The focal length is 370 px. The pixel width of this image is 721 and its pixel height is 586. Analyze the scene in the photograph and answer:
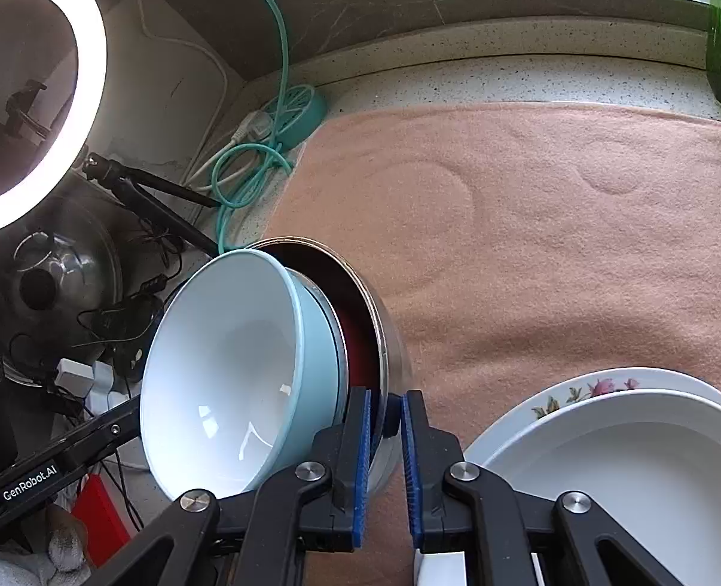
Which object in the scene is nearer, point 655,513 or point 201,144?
point 655,513

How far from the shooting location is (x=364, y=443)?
0.09 meters

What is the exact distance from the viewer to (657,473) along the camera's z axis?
11.7 cm

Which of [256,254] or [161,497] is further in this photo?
[161,497]

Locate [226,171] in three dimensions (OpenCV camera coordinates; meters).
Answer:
(-0.182, -0.164, 0.456)

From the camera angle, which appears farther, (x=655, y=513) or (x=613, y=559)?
(x=655, y=513)

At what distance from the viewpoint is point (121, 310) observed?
482mm

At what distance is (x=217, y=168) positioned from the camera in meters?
0.37

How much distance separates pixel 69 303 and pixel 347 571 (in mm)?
546

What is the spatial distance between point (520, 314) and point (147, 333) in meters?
0.45

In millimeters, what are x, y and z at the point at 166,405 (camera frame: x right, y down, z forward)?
(-96, 54, 157)

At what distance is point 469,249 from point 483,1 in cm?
30.7

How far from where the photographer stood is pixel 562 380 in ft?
0.59

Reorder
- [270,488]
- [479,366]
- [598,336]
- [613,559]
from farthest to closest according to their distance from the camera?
[479,366] → [598,336] → [270,488] → [613,559]

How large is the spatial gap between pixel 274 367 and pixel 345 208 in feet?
0.59

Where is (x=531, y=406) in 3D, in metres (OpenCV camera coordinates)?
(0.082, 0.054, 0.159)

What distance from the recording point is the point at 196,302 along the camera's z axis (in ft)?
0.55

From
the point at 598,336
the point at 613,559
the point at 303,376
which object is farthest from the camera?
the point at 598,336

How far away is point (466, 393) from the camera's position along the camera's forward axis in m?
0.20

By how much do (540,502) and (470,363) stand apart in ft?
0.47

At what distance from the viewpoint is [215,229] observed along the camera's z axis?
44.6cm

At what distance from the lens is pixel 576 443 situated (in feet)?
0.43

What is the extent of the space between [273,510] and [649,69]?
0.47 meters
